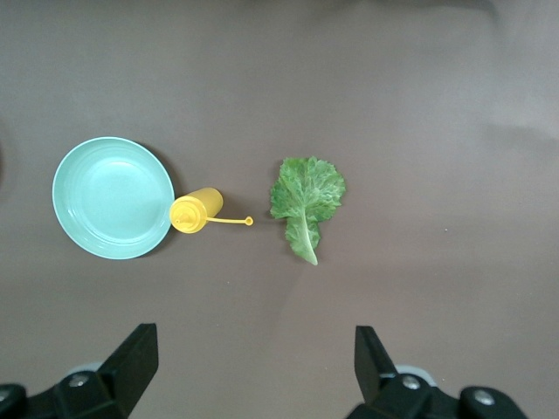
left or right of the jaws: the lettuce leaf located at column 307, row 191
Right.

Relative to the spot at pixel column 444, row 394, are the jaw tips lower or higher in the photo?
Higher.

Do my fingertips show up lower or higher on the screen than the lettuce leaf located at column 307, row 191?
Lower.

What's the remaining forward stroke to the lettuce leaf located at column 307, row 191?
38.4 centimetres.

